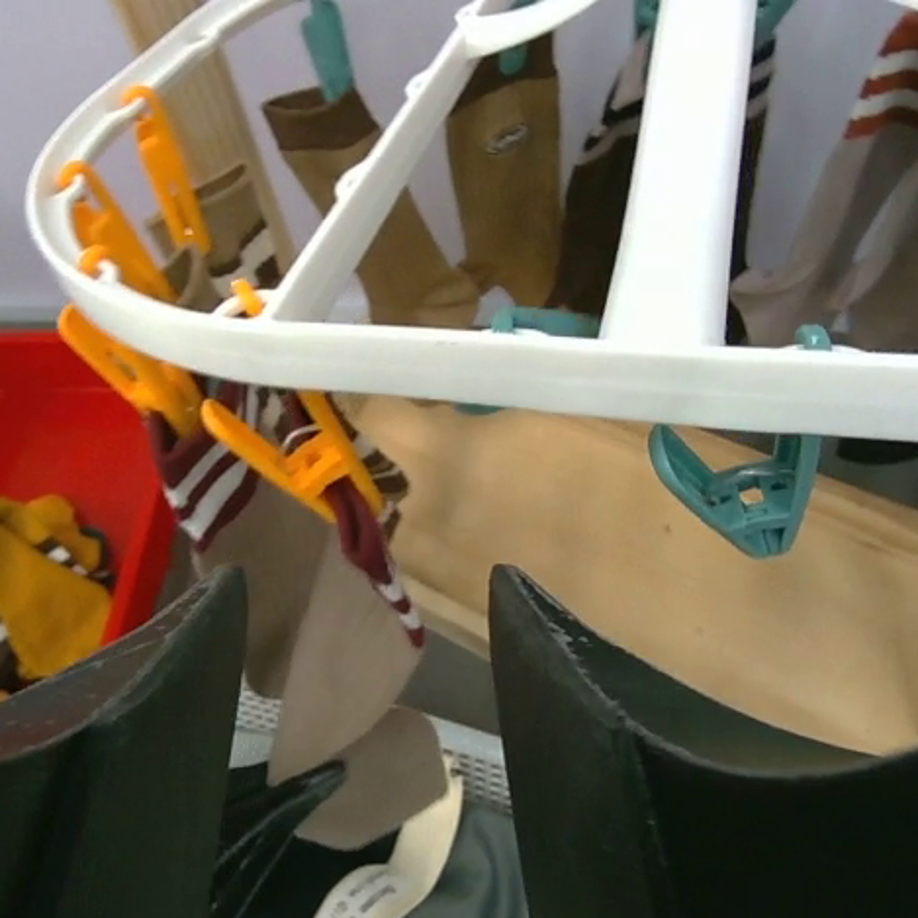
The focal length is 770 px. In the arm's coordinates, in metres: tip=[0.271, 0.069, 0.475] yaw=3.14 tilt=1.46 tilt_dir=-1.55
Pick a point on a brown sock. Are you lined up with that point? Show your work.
Brown sock: pixel (525, 255)
Where the gripper would land if it went straight down: (482, 854)
Error right in the image: about 0.063 m
Error up in the image: about 0.355 m
Image right, in the arm's axes = (cos(yaw), sin(yaw)) = (cos(3.14), sin(3.14)) = (-1.000, 0.002)
Image up, in the arm's axes = (-sin(yaw), cos(yaw)) = (-0.002, -1.000)
Move = error right * image right + error up * image up = 0.063 * (-1.000, 0.002) + 0.355 * (-0.002, -1.000) = (-0.064, -0.355) m
Goal = tip + move = (0.271, 0.069) + (-0.064, -0.355) = (0.207, -0.286) m
Distance to move = sqrt((-0.064)^2 + (-0.355)^2) = 0.361 m
Lined up (within 0.02 m)? 0.361 >= 0.02, so no
